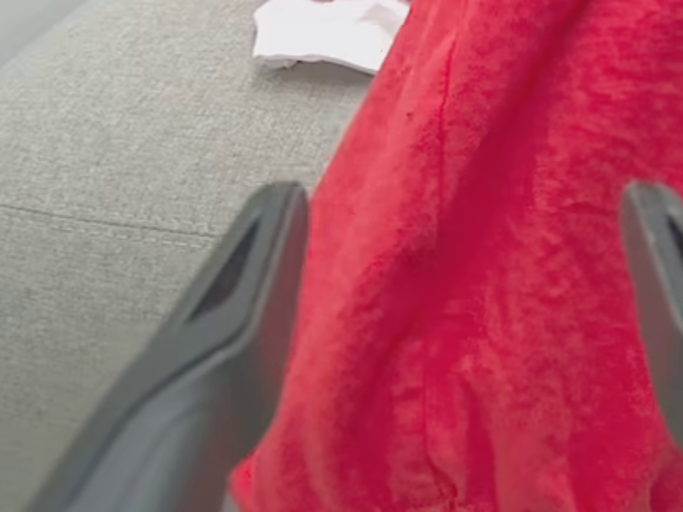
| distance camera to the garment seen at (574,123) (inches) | 6.8 |
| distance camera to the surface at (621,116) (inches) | 6.6 |
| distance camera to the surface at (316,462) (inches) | 8.2 |
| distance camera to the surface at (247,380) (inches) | 3.5 |
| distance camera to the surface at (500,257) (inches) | 7.5 |
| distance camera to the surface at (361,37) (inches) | 13.1 |
